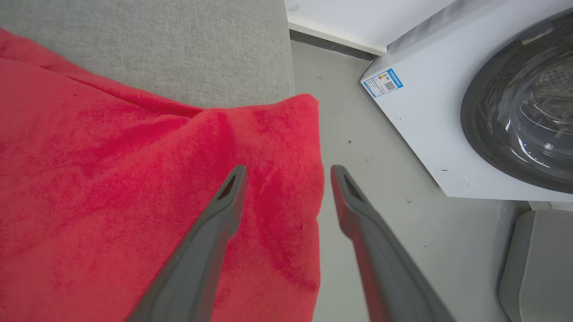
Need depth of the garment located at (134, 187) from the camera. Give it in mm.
139 mm
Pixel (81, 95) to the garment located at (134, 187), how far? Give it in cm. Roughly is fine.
6 cm
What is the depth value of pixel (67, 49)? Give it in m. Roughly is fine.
0.13 m
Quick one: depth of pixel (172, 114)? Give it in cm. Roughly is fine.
16 cm
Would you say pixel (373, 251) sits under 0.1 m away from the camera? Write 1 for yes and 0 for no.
1
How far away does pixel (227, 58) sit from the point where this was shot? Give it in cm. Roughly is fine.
19 cm
